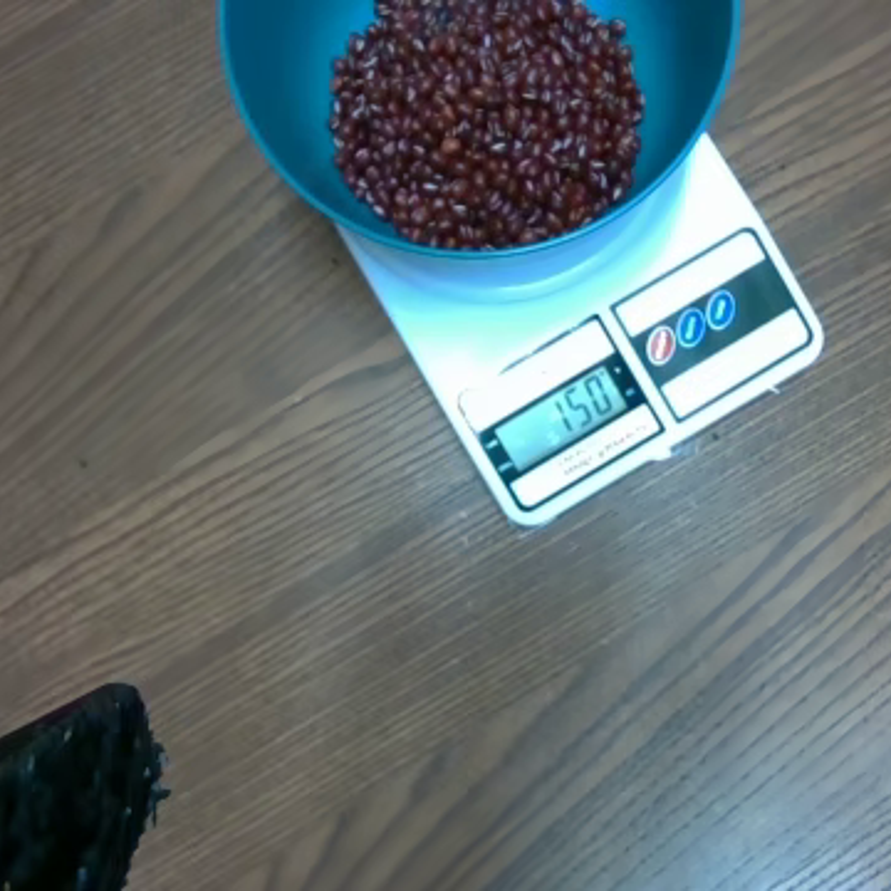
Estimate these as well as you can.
Q: How far above or below the gripper's pointing line is the beans at pixel (486, 124) in the wrist camera image? No need to be exact. Reply in plain English.
A: Viewed through the wrist-mounted camera, the beans at pixel (486, 124) are displaced vertically from the gripper's boresight by 49 millimeters up.
Q: In this image, how far are the gripper's fingertips from the display at pixel (568, 409)? No need to be exact. Reply in plain English.
A: The display at pixel (568, 409) lies roughly 243 millimeters from the fingertips.
Q: Could you tell me how far to the left or right the beans at pixel (486, 124) is from the fingers? No need to be exact. Reply in plain English.
A: The left-right offset of the beans at pixel (486, 124) with respect to the end effector is 23 millimeters to the left.
Q: Report the distance the beans at pixel (486, 124) lies ahead of the fingertips along the gripper's heading. No need to be exact. Reply in plain English.
A: The along-axis distance from the fingertips to the beans at pixel (486, 124) works out to 246 millimeters.
